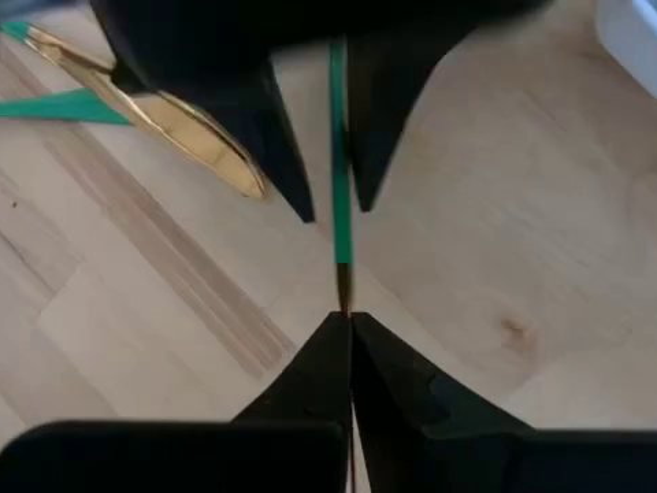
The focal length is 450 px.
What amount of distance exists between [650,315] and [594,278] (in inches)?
0.98

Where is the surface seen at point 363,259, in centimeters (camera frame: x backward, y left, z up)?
(-18.9, -1.4, -0.6)

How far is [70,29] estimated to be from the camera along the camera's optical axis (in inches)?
7.73

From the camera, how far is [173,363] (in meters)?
0.207

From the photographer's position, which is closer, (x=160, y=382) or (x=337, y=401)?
(x=337, y=401)

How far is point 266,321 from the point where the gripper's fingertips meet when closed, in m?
0.096

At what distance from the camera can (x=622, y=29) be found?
147 millimetres

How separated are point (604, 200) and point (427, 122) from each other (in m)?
0.073

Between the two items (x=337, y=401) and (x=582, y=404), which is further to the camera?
(x=582, y=404)

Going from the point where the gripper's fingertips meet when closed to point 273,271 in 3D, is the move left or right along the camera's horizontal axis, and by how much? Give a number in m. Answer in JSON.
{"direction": "left", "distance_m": 0.029}

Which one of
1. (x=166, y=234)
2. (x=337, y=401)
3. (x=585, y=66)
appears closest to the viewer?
(x=337, y=401)

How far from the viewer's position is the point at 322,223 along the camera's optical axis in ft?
0.624

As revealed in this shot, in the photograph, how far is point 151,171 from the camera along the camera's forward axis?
198mm

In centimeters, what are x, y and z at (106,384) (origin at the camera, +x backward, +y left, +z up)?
(-21.3, 11.1, -6.8)

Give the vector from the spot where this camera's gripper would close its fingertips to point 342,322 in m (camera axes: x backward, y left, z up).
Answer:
(0.013, 0.002, 0.003)

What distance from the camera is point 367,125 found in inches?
4.77

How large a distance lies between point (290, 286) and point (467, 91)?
10.7 centimetres

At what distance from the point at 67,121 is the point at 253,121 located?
0.138 meters

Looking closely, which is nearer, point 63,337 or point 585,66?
point 585,66

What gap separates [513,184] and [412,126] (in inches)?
1.80

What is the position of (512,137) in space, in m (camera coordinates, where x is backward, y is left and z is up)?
(-0.176, -0.071, 0.042)

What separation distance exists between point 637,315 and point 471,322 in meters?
0.061

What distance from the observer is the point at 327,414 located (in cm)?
5.9

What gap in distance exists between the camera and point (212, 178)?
0.638 ft

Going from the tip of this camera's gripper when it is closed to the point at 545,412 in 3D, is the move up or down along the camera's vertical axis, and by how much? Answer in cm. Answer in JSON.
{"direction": "down", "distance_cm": 4.9}

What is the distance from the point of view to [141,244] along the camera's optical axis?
0.203m

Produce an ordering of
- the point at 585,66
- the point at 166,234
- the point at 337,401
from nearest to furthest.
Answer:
the point at 337,401 → the point at 585,66 → the point at 166,234
